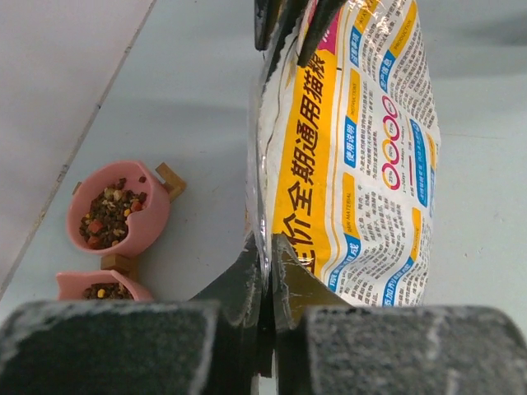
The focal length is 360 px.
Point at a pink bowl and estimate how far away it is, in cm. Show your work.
Position in the image: (146, 221)
Endpoints: (77, 247), (156, 179)
Apparent size = √((156 − 77)² + (247 − 179)²) = 104 px
True size ≈ 12.7 cm
Depth = focal length × true size / apparent size = 360 × 12.7 / 104 = 44.0 cm
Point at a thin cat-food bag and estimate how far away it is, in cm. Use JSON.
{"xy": [344, 141], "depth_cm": 20.8}
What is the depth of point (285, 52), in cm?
15.7
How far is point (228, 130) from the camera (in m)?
0.516
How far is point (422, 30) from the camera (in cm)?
49.2
